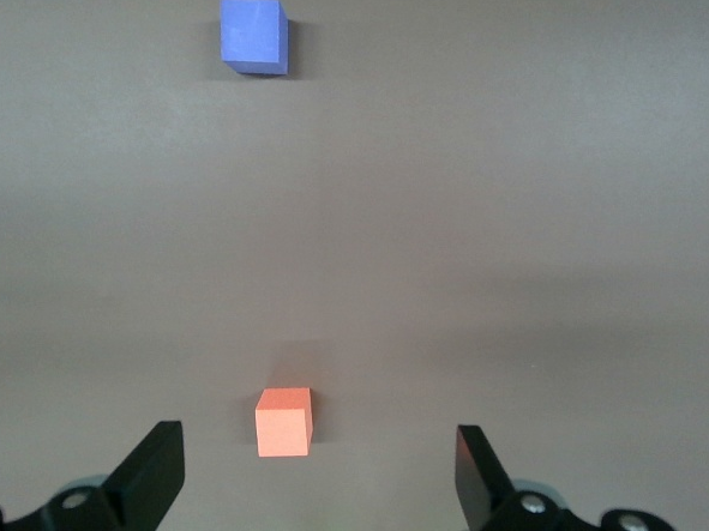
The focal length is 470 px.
Query: How far would I have to move to get from the purple block near (253, 35) to the orange block near (284, 421) in a straight line? I need it in inches.
Result: 17.1 in.
Query: Work out how far the orange block near (284, 421) is from the camera's viewpoint. I need it in inches.
Result: 22.1 in.
Query: Is the purple block near (253, 35) nearer to the camera than pixel (246, 378), or the other way round?
Result: The purple block near (253, 35).
